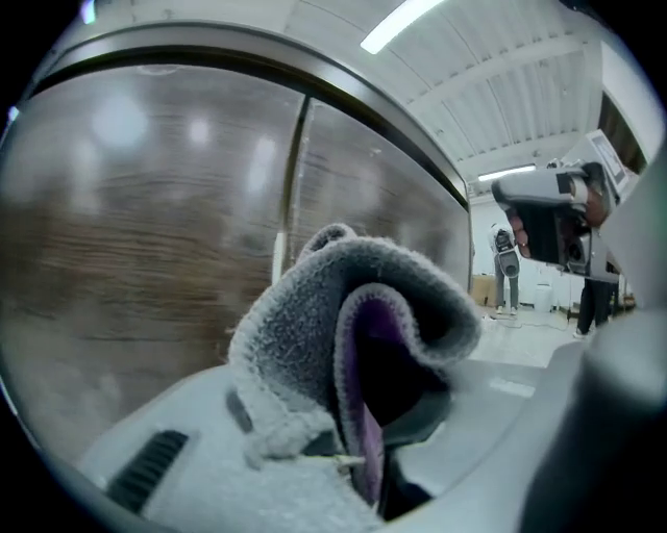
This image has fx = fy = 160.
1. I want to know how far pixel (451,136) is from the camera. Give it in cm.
Around 192 centimetres.
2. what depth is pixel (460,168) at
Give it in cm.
Around 257 centimetres.
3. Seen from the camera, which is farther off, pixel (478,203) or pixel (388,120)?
Pixel (478,203).
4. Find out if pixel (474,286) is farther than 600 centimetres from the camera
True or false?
False.
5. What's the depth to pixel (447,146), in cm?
Around 217 centimetres.
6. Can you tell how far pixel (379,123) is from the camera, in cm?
Around 14 centimetres.
